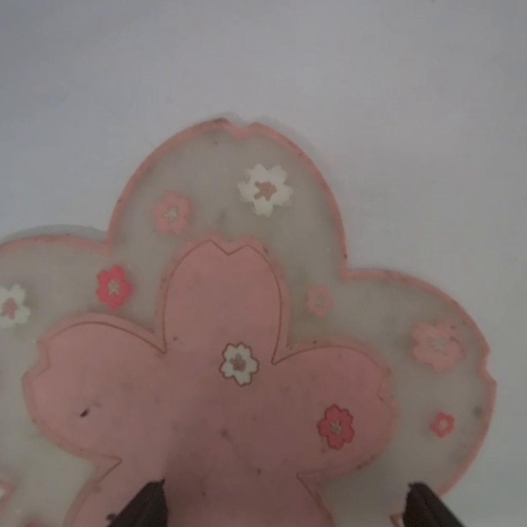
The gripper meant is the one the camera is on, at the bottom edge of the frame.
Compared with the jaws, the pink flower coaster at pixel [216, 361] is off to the left.
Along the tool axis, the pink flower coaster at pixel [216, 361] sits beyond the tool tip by 2.2 centimeters.
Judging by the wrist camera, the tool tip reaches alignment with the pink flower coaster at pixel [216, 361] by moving up.
